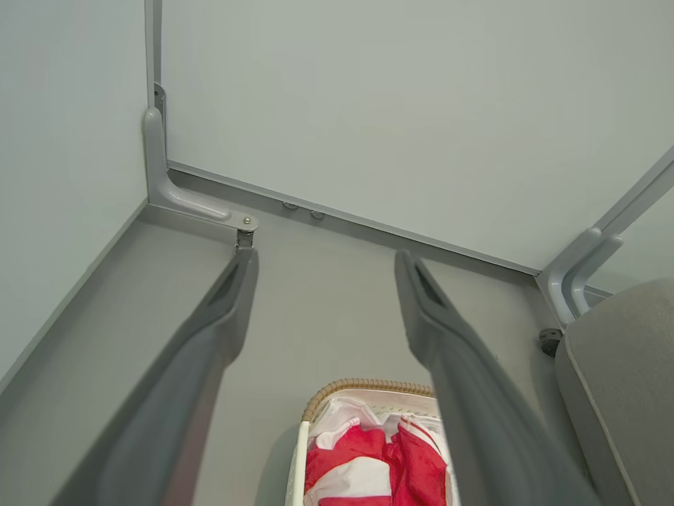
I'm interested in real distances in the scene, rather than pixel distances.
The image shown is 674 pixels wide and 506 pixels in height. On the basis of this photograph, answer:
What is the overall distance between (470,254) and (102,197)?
768 millimetres

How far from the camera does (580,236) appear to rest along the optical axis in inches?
31.53

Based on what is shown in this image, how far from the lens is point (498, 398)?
2.56 inches

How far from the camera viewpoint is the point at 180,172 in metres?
0.735

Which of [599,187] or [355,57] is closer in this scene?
[355,57]

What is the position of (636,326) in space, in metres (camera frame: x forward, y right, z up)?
(0.555, 0.473, -0.116)

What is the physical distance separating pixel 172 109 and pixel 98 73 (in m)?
0.273

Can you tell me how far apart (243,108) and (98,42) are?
0.291 m

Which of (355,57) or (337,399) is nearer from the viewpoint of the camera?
(337,399)

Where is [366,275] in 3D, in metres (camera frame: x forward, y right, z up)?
(0.782, 0.066, -0.049)

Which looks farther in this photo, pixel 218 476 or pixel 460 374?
pixel 218 476

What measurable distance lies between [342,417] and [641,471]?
0.430 meters

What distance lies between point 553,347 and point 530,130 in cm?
47.4

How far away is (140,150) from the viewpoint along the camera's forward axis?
533 millimetres

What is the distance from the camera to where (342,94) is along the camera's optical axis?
60.3 cm

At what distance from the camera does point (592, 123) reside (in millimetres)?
625

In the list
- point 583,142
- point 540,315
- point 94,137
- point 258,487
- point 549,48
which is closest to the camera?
point 94,137

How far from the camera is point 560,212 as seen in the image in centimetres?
76.2

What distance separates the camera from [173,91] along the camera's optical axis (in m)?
0.606

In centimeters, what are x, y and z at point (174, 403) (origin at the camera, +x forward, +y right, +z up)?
(6.2, -3.0, -2.8)

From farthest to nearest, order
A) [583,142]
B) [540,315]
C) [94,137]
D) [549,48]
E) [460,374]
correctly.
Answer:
[540,315]
[583,142]
[549,48]
[94,137]
[460,374]

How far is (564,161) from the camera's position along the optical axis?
0.678m

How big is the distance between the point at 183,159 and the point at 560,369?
864 millimetres
